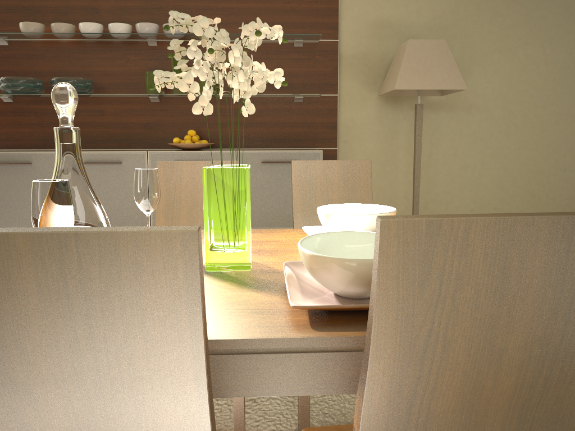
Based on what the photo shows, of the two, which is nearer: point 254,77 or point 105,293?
point 105,293

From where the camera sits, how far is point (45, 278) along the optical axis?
48cm

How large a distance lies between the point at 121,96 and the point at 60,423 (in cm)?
342

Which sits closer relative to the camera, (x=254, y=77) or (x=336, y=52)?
(x=254, y=77)

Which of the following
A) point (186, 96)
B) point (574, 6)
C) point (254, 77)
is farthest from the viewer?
point (574, 6)

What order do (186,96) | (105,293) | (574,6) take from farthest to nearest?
(574,6), (186,96), (105,293)

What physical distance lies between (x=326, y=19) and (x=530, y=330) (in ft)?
11.5

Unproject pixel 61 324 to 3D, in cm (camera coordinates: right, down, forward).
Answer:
(-23, 11, 50)

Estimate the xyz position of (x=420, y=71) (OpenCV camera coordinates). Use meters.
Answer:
(0.89, -0.97, 3.35)

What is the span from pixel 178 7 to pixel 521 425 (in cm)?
368

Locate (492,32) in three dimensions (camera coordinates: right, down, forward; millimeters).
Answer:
(1580, -1415, 3845)

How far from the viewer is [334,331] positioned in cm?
82

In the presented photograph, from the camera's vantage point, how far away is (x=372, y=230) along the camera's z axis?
1.39 m

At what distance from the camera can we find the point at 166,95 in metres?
3.56

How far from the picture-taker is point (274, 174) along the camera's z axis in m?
3.54

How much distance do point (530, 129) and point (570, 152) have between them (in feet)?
1.27

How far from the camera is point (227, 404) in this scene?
6.89ft

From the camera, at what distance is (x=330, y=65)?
3.78 meters

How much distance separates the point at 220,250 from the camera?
118 cm

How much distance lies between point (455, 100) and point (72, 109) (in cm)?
344

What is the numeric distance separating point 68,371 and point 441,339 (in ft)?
1.37

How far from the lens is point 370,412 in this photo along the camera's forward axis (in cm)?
64
